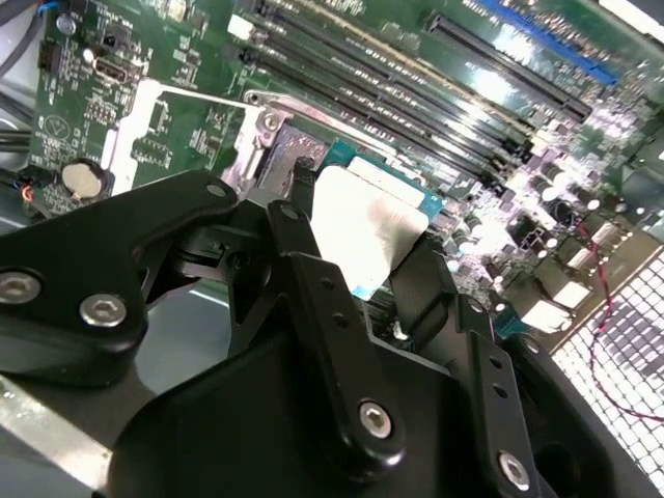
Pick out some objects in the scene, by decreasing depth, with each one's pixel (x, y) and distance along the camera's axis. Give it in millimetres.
- thin red wire: [602, 328]; 215 mm
- green motherboard: [472, 98]; 198 mm

